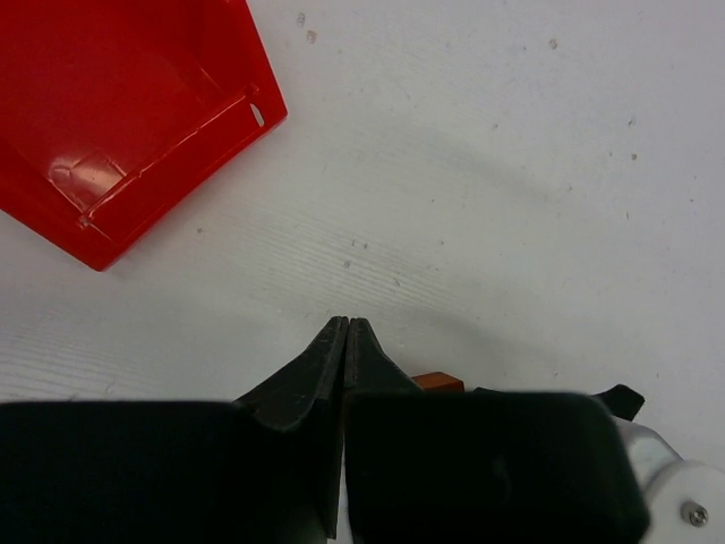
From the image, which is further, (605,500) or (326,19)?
(326,19)

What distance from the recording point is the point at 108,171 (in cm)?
22.5

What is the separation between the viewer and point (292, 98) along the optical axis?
0.260 meters

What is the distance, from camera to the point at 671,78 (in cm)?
36.3

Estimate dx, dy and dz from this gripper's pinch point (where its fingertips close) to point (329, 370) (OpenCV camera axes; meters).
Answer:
(-0.001, -0.004, -0.052)

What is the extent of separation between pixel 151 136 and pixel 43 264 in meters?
0.084

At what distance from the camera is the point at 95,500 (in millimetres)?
29

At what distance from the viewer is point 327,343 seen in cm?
11.4

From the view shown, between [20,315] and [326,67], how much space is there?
213 millimetres

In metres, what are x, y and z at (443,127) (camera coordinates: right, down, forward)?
(0.049, -0.098, 0.292)

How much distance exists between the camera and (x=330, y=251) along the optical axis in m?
0.266

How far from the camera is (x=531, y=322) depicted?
1.025 ft

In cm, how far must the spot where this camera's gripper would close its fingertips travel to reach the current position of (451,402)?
11.6

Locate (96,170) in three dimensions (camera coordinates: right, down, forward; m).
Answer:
(-0.139, -0.054, 0.223)

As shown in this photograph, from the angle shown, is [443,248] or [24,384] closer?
[24,384]

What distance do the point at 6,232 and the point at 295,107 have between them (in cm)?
16.2

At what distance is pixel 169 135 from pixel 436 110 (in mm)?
165

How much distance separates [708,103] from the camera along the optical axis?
378mm

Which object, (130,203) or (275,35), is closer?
(130,203)

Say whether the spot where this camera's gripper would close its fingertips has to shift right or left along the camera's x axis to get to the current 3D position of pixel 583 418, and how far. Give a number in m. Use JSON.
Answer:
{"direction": "right", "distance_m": 0.024}

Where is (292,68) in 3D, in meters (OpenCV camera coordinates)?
(-0.046, -0.122, 0.260)

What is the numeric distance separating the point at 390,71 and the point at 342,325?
207 millimetres

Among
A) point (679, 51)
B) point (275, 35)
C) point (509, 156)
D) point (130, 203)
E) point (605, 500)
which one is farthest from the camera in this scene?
point (679, 51)

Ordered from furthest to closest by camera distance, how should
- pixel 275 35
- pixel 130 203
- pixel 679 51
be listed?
pixel 679 51, pixel 275 35, pixel 130 203

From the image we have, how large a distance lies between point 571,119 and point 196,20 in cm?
26.3

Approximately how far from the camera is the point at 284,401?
7.8 cm

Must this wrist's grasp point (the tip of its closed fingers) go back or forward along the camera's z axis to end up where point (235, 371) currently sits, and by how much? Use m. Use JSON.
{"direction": "forward", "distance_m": 0.099}
